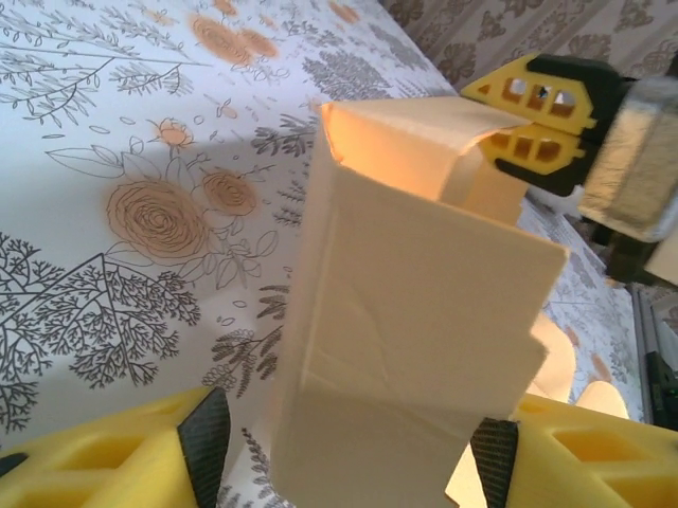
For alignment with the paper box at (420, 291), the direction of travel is right.
